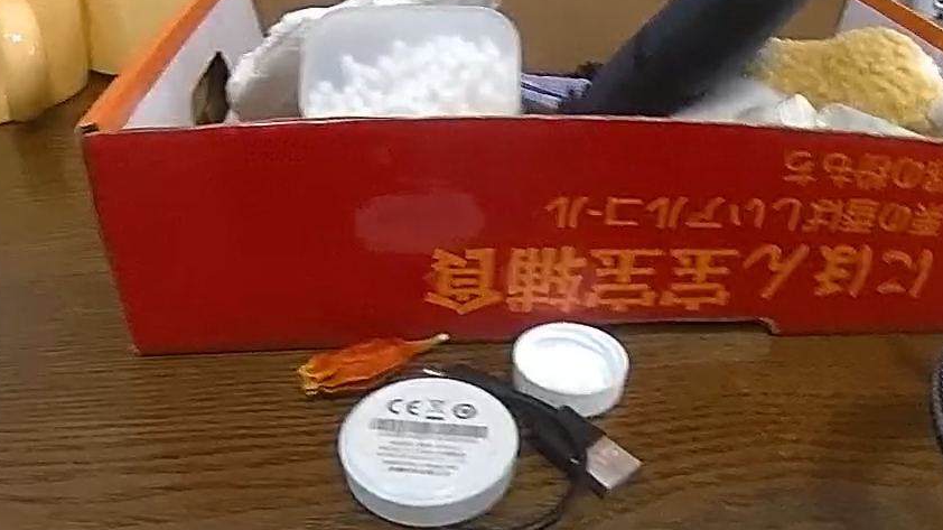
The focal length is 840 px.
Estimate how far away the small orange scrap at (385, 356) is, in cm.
23.2
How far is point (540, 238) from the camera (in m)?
0.21
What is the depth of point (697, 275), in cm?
22.6
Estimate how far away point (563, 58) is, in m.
0.41
